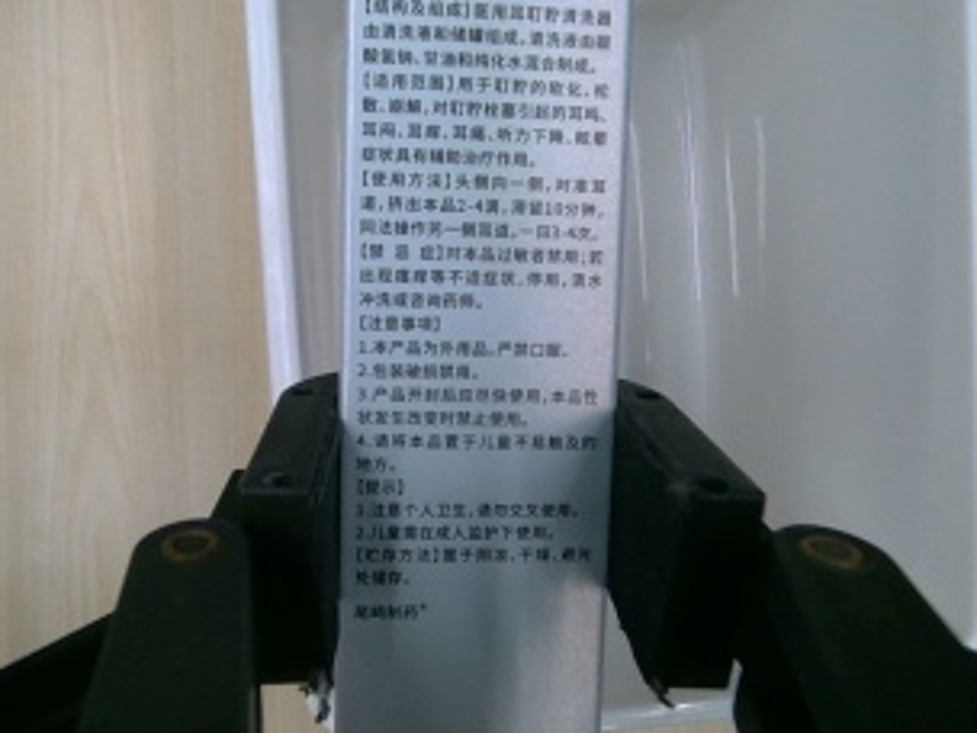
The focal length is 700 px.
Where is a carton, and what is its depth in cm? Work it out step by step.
Pixel: (483, 233)
Edges: (340, 372), (613, 379)
Size in the image = sqrt((613 - 340)**2 + (379 - 372)**2) = 273 px
True size ~ 3.5 cm
Distance from the camera = focal length * true size / size in the image = 700 * 3.5 / 273 = 9.0 cm
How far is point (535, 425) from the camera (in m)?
0.090
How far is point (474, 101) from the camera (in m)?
0.087
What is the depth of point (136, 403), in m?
0.287
